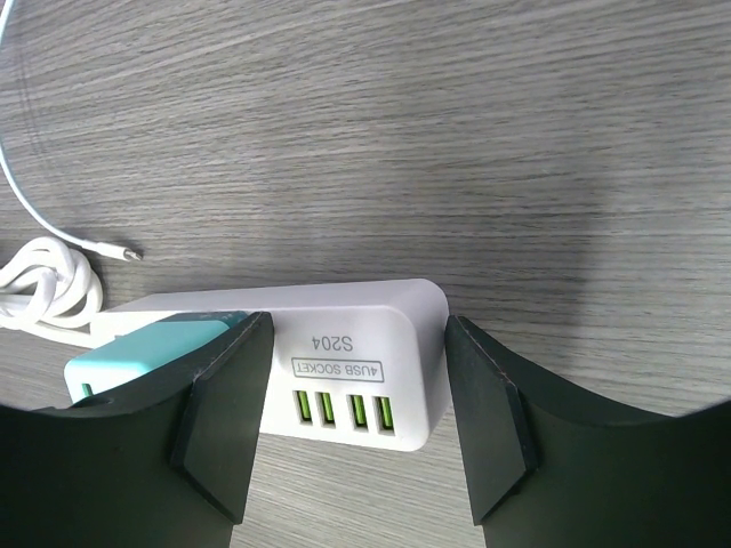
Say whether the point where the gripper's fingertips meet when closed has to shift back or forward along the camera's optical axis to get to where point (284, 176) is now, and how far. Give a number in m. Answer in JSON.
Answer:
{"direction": "forward", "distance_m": 0.023}

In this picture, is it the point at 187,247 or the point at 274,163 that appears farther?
the point at 187,247

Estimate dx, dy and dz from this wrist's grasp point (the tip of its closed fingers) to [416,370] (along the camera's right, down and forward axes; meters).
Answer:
(0.017, 0.011, -0.017)

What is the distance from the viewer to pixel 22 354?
11.63 inches

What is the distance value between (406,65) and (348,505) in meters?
0.180

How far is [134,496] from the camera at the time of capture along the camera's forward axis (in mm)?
65

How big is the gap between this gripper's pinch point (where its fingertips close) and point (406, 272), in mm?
27

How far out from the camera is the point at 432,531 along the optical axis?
0.181 m

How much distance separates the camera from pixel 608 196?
4.96 inches

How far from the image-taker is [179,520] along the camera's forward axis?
0.079 metres

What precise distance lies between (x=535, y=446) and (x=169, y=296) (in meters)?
0.181

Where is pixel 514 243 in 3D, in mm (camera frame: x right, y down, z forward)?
(46, -9, 140)

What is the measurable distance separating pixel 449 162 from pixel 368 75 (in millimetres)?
40

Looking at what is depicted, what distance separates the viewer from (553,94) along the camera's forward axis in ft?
0.413

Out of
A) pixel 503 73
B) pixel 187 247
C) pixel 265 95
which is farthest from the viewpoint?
pixel 187 247

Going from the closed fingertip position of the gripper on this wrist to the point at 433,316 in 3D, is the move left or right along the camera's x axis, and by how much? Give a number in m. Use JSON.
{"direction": "right", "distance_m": 0.024}

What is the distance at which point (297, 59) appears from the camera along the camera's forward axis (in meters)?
0.158

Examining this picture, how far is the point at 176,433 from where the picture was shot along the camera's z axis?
77 mm

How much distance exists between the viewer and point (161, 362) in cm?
12.3

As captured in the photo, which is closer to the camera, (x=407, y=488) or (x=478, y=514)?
(x=478, y=514)

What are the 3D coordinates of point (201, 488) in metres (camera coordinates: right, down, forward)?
(-0.032, 0.042, 0.087)

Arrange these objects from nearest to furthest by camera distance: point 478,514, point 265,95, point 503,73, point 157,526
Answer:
point 157,526 < point 478,514 < point 503,73 < point 265,95

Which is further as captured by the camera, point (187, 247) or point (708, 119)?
point (187, 247)

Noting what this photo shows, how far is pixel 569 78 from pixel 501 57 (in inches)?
0.79

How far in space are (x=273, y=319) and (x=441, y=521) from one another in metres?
0.107

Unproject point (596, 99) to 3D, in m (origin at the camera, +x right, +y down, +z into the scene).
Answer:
(0.063, -0.048, 0.122)
